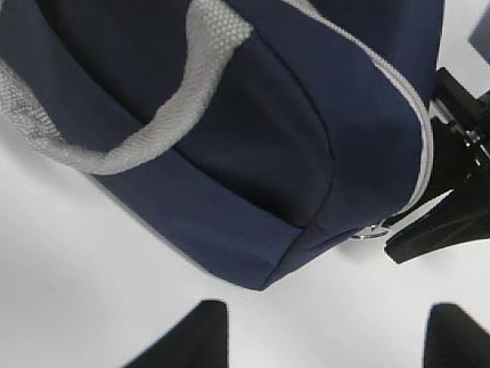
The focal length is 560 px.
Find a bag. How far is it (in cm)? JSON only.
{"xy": [247, 107], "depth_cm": 19.9}
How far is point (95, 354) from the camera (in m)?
0.332
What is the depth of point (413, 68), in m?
0.225
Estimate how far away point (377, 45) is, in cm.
21.8
